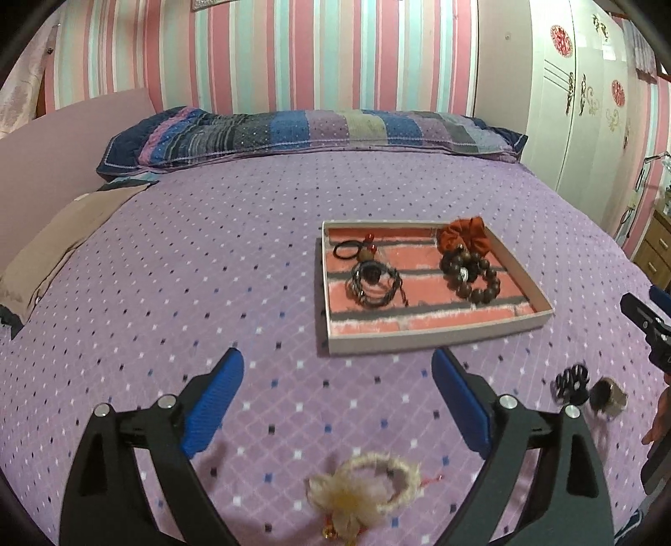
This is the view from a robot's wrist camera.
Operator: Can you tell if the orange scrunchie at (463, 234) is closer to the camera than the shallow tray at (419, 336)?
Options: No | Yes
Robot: No
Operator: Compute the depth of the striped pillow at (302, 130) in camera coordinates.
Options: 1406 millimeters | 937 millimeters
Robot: 937 millimeters
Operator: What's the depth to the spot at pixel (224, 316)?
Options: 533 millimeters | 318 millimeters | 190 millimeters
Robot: 318 millimeters
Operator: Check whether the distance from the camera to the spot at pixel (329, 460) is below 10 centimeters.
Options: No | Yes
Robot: No
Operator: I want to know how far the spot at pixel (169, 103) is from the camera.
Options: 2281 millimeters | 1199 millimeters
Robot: 1199 millimeters
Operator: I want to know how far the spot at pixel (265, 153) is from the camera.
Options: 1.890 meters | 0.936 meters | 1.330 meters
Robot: 0.936 meters
